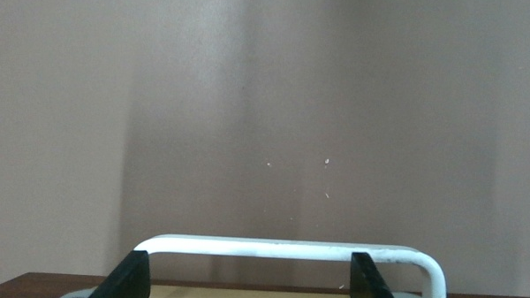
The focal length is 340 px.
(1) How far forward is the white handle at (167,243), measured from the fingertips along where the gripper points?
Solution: 1.1 centimetres.
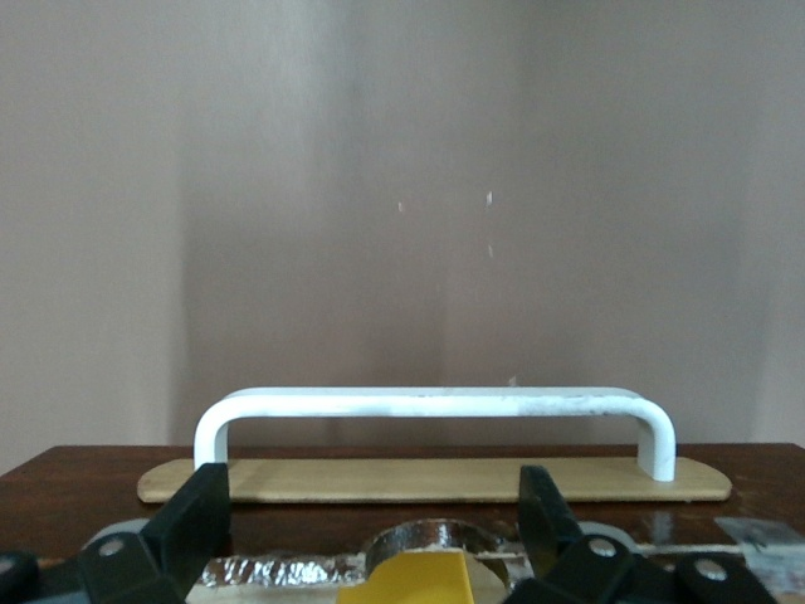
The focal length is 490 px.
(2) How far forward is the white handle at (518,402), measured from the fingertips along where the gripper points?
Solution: 2.6 centimetres.
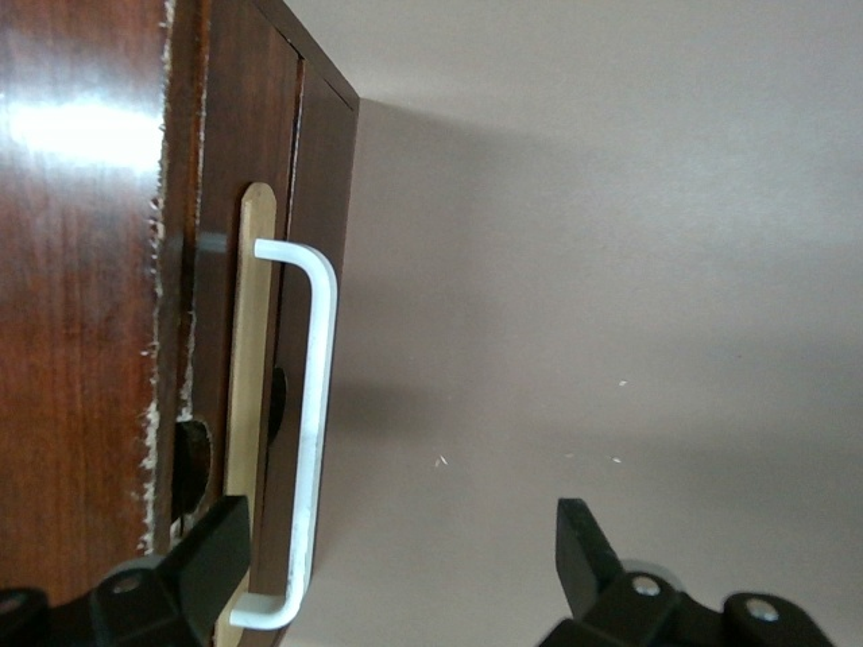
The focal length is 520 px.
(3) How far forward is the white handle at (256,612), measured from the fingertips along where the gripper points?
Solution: 5.9 centimetres.
